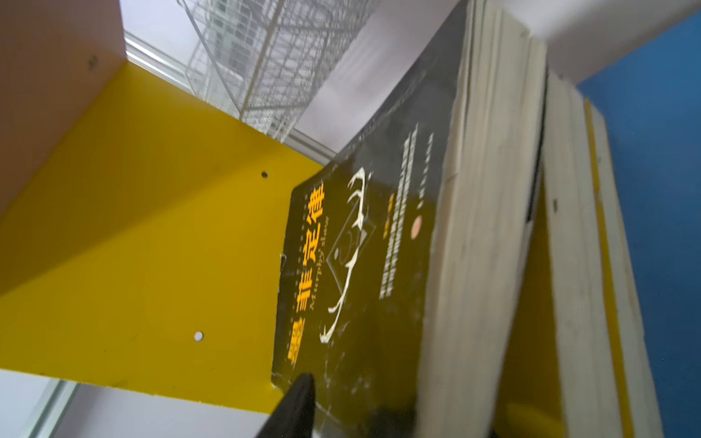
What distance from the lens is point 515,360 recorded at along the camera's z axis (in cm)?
8.8

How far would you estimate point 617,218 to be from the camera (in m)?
0.12

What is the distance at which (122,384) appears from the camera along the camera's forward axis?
7.74 inches

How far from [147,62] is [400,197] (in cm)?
58.6

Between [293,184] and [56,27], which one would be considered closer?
[56,27]

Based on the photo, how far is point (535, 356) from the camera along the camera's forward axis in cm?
8.3

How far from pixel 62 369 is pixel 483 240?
0.23 m

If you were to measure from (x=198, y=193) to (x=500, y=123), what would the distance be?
22.7cm

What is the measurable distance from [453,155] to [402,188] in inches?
1.02

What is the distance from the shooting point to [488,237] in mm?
74

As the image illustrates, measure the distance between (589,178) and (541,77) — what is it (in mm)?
44

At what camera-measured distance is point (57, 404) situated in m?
0.43

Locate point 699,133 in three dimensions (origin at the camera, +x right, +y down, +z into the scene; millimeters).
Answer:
(140, -32, 113)

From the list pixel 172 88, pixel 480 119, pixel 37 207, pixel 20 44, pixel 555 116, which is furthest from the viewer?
pixel 172 88

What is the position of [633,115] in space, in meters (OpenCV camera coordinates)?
(0.136, -0.047, 0.138)

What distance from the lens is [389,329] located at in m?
0.09

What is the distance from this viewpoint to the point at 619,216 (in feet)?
0.39

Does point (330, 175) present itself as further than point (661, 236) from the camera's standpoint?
Yes

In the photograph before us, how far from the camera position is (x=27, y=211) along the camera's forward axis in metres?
0.20

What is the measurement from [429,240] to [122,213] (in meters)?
0.22

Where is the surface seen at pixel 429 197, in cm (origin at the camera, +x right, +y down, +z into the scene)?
(2.2, -0.6, 8.5)

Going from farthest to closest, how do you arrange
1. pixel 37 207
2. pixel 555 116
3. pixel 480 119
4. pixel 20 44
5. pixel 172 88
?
pixel 172 88
pixel 37 207
pixel 20 44
pixel 555 116
pixel 480 119

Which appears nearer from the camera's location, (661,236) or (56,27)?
(661,236)
